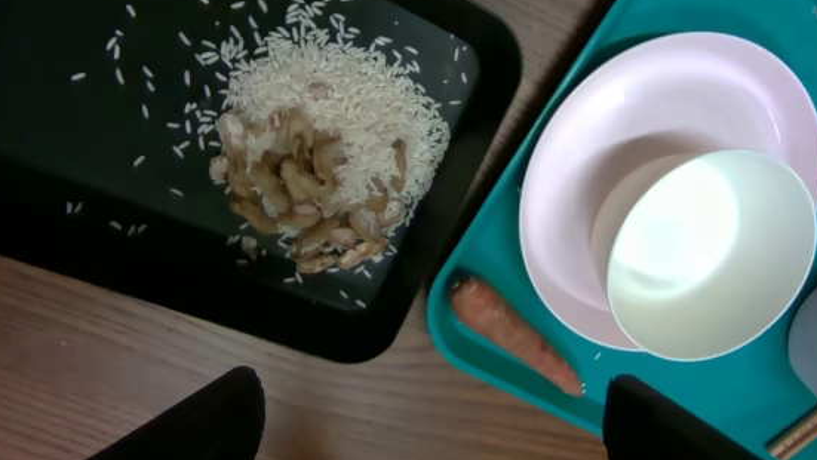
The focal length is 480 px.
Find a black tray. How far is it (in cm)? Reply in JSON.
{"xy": [57, 134], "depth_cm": 23.3}
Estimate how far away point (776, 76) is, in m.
0.261
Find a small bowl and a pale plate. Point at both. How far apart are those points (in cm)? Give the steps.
Small bowl: pixel (716, 238), depth ~ 29.4 cm
Pale plate: pixel (696, 94), depth ~ 26.8 cm
Difference across the image ~ 8.6 cm
Depth difference = 29.4 - 26.8 = 2.6 cm
Distance = sqrt(difference across the image**2 + depth difference**2) = sqrt(8.6**2 + 2.6**2) = 9.0 cm
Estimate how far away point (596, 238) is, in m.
0.278
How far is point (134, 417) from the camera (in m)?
0.286
